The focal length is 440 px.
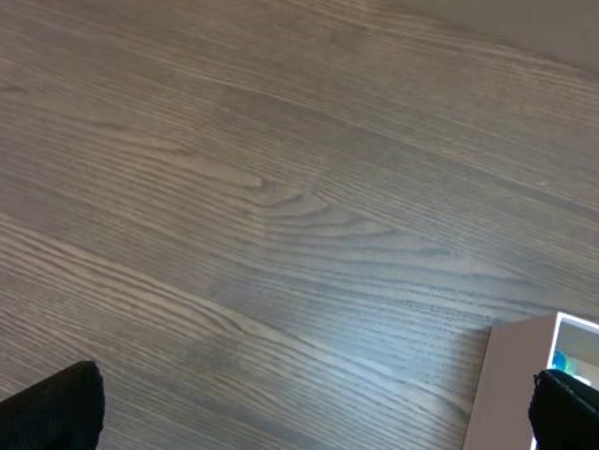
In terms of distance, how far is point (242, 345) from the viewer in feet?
1.211

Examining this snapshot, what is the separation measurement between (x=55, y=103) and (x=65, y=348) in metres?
0.237

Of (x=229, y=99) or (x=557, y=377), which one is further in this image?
(x=229, y=99)

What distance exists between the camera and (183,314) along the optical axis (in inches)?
14.81

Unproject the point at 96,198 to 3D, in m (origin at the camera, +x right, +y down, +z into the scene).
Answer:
(-0.185, -0.024, 0.409)

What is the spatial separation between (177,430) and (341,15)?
44.0cm

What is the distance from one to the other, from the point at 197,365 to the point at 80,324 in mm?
105

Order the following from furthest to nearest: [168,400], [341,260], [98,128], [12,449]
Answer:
[98,128] > [341,260] > [168,400] > [12,449]

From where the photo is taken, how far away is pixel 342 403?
0.355 metres

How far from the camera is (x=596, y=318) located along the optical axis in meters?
0.378

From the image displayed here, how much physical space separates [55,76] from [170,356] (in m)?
0.304

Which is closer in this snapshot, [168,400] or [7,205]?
[168,400]

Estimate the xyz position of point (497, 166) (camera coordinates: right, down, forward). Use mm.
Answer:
(197, -58, 426)

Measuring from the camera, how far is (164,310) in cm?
37.7

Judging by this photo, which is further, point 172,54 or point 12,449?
point 172,54

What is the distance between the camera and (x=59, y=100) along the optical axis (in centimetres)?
44.1

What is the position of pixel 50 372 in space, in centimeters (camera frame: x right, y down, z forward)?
(-20.1, 12.0, 36.1)

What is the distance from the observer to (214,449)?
34.4cm

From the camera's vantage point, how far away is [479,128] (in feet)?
1.440

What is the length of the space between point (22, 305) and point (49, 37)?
0.278 metres

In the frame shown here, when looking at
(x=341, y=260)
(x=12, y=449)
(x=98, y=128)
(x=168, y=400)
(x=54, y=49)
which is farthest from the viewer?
(x=54, y=49)

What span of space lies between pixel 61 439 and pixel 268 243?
1.036 feet

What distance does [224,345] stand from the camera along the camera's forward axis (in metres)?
0.369
